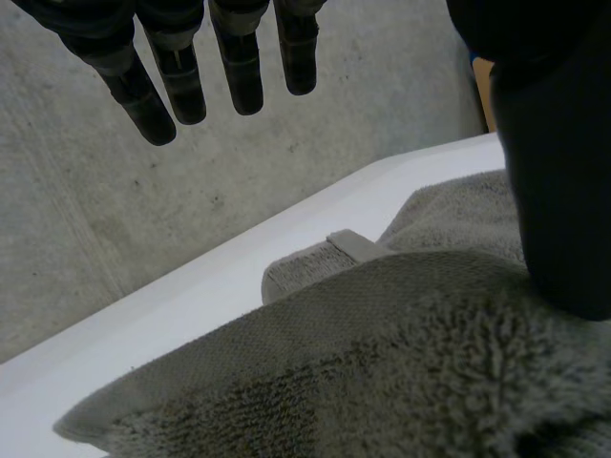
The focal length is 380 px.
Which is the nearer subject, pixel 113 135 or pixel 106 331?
pixel 106 331

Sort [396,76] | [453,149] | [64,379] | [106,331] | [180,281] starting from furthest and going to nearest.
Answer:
1. [396,76]
2. [453,149]
3. [180,281]
4. [106,331]
5. [64,379]

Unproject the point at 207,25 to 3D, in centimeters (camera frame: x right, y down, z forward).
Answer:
(-17.8, -37.3, 66.9)

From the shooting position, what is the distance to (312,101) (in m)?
0.814

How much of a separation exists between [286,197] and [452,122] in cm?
69.1

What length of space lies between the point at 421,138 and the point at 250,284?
0.823 metres

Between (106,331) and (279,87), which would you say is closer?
(106,331)

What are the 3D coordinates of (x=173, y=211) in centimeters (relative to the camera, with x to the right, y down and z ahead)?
(-22.2, -3.5, 62.3)

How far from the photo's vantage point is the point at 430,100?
42.87 inches

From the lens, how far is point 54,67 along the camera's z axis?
525 mm

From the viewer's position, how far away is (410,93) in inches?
40.60

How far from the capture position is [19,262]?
495 millimetres

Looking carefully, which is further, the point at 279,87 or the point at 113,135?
the point at 279,87

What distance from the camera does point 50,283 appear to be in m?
0.515

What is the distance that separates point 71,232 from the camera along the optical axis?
1.744ft

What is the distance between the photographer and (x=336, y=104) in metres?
0.859

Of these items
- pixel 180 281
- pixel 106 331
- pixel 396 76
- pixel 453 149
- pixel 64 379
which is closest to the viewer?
pixel 64 379

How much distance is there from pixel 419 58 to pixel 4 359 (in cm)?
113.5

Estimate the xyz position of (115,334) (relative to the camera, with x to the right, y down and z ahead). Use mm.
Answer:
(-219, 117, 426)

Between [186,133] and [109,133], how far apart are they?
0.399 feet

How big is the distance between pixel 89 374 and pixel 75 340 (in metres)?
0.143

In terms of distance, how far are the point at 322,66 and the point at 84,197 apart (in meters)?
0.562

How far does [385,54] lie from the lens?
38.17 inches
